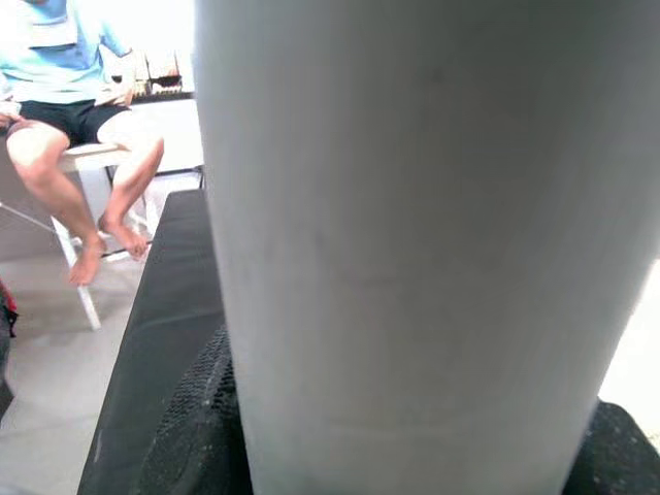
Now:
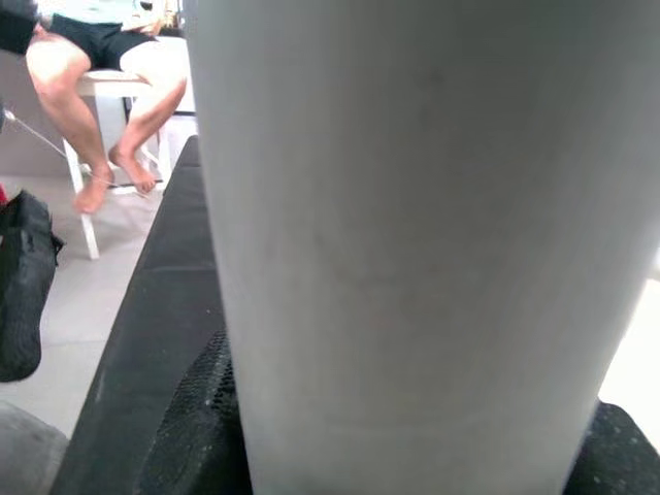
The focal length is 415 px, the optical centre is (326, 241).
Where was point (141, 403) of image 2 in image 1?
[142, 457]
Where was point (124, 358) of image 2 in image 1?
[122, 415]
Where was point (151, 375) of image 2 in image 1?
[149, 428]
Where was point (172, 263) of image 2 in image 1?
[162, 316]
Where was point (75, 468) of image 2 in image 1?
out of view
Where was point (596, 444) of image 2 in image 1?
on the gripper
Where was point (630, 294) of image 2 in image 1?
on the gripper
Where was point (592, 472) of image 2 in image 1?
on the gripper
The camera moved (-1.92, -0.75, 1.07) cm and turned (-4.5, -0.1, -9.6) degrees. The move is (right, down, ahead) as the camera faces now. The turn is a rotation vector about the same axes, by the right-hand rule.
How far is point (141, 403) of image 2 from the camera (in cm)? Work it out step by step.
Same point in image 1: (142, 457)
Lens distortion: small
With the camera's turn undone = (142, 457) rotated by (4.5, 0.1, 9.6) degrees = (119, 385)
Parallax in x = 119 - 141 = -22 px
Pixels from centre = 119 - 326 = -207 px
Depth = (focal length · move right - pixels from centre · move ahead) / parallax = (415 · (-1.92) - (-207) · 1.07) / (-22) = (-796.8 - (-221.49)) / (-22) = -575.31 / (-22) = 26.2 cm
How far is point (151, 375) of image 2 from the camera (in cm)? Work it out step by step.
Same point in image 1: (149, 428)
Lens distortion: small
With the camera's turn undone = (149, 428) rotated by (4.5, 0.1, 9.6) degrees = (130, 359)
Parallax in x = 130 - 151 = -21 px
Pixels from centre = 130 - 326 = -196 px
Depth = (focal length · move right - pixels from centre · move ahead) / parallax = (415 · (-1.92) - (-196) · 1.07) / (-21) = (-796.8 - (-209.72)) / (-21) = -587.08 / (-21) = 28.0 cm
